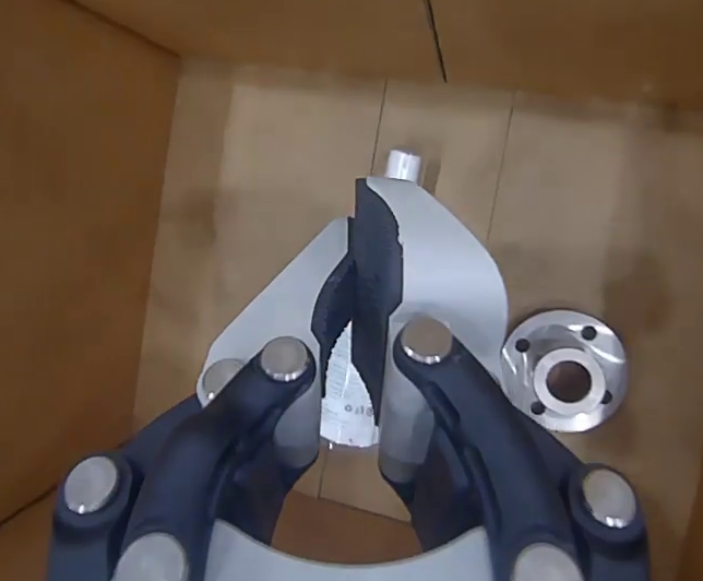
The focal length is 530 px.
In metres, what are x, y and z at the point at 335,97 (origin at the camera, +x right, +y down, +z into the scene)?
(-0.011, -0.098, 0.259)

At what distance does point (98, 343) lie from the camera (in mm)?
273

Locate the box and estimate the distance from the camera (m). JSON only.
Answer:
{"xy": [11, 187], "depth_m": 0.198}

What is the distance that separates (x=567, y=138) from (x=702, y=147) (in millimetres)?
60

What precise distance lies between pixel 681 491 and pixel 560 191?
149 mm

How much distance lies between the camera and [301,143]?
267 mm

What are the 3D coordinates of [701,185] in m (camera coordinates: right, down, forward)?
(0.156, -0.046, 0.224)

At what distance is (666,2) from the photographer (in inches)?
5.20

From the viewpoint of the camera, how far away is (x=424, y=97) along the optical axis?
249mm

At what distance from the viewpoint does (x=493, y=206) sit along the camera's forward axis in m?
0.249

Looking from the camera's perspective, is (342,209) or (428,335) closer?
(428,335)

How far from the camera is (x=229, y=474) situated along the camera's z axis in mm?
77

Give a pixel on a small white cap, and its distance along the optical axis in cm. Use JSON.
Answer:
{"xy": [404, 164], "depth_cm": 23.5}

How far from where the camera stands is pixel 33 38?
185 millimetres

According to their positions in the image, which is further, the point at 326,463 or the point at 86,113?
the point at 326,463

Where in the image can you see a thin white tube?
(353,398)

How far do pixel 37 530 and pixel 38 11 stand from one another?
21.3cm

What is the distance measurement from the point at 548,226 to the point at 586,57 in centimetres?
8.4

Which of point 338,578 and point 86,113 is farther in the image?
point 86,113

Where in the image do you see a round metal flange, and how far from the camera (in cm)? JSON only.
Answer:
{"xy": [562, 379], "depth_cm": 23.9}

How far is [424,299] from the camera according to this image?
10.0 centimetres
